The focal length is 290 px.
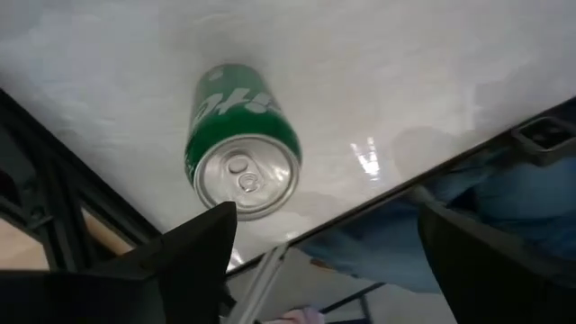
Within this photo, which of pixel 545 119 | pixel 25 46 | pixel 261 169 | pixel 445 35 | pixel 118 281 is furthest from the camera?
pixel 545 119

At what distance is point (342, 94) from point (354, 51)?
40mm

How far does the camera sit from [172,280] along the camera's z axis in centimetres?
6.3

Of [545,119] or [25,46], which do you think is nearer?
[25,46]

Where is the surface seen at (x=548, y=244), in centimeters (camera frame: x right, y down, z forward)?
(34.1, 10.5, 38.1)

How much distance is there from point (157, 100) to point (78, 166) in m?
0.09

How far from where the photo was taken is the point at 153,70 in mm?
226

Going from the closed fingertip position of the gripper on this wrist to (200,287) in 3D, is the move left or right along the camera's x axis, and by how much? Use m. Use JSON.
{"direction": "left", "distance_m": 0.034}

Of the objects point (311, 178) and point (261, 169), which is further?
point (311, 178)

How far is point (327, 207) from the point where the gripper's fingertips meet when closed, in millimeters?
257

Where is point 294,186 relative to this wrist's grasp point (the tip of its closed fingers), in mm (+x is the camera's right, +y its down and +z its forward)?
(-8, -7, 53)

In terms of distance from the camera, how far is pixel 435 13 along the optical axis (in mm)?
258

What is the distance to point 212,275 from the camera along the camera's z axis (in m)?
0.09

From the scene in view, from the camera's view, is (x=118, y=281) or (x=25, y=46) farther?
(x=25, y=46)

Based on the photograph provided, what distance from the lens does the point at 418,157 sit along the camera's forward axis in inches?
13.92

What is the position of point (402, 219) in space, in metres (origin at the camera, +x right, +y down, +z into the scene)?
(0.157, 0.076, 0.407)

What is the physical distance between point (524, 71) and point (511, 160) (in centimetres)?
10.1

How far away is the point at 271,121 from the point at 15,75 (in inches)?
7.60

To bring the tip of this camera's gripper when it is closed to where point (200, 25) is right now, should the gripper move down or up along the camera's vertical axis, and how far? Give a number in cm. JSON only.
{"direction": "up", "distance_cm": 12.3}

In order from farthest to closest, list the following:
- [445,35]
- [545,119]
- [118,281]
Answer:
[545,119] → [445,35] → [118,281]

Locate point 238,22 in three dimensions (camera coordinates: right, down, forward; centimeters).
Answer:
(-4.0, -10.9, 22.2)

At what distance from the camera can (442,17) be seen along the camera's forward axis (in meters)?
0.26

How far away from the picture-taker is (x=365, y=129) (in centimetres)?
30.9

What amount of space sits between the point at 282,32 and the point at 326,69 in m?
0.05

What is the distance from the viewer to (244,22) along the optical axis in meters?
0.22

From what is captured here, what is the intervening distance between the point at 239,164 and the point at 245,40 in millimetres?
124

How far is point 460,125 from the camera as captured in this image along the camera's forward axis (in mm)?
341
